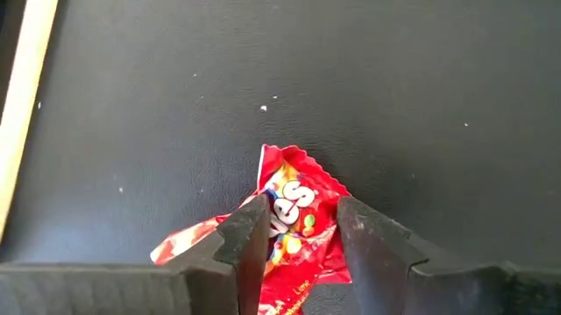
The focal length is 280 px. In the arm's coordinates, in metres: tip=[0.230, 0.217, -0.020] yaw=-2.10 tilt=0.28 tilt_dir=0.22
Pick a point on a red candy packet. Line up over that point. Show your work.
Red candy packet: at (304, 263)
Going straight down, the gripper lands at: (308, 209)
Offset right in the picture ≈ 0.001 m
Offset up in the picture ≈ -0.014 m
Picture right, in the arm's axes = (cos(yaw), sin(yaw)) = (cos(-2.10), sin(-2.10)) = (-0.505, -0.863)
Picture up, in the arm's axes = (-sin(yaw), cos(yaw)) = (0.863, -0.505)
Move = offset right × picture right + offset up × picture up = 0.001 × (-0.505, -0.863) + (-0.014) × (0.863, -0.505) = (-0.013, 0.006) m
Target = tip + move = (0.230, 0.217) + (-0.013, 0.006) = (0.217, 0.223) m
Length of the move = √((-0.013)² + 0.006²) = 0.014 m
Lined up before the move (within 0.02 m)? 0.014 < 0.02, so yes
